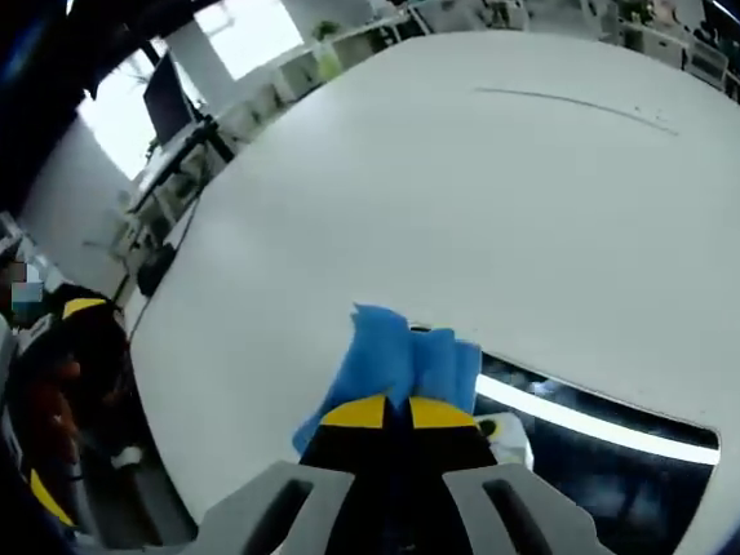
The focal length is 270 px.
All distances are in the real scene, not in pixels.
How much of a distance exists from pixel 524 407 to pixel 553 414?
1.6cm

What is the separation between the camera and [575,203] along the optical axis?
0.149 m

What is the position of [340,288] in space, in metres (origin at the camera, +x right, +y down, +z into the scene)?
(-0.021, 0.008, 0.188)

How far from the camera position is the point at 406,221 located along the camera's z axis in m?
0.199

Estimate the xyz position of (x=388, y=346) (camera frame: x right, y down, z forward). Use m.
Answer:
(0.008, 0.031, 0.117)

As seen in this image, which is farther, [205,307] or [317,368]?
[205,307]

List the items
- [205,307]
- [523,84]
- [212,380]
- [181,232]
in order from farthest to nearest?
[181,232] > [523,84] > [205,307] > [212,380]

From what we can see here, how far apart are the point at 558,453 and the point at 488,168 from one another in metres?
0.209

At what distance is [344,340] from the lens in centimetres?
16.5

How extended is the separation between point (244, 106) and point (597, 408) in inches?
194.86

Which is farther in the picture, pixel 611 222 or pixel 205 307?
pixel 205 307

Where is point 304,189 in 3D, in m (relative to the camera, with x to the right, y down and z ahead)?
(-0.074, -0.098, 0.286)

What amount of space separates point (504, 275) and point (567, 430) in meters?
0.095

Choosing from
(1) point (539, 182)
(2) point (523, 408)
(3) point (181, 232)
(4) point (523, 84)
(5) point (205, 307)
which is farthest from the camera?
(3) point (181, 232)

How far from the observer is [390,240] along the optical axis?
195 millimetres

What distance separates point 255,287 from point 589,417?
257 millimetres

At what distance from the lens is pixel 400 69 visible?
458 millimetres

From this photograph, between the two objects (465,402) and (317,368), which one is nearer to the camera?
(465,402)

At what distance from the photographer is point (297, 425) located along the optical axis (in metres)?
0.144

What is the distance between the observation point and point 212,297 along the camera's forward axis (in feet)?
0.818

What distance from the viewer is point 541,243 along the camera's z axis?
0.146 m

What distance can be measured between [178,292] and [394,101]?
407 mm

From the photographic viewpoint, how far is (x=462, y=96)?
290 mm
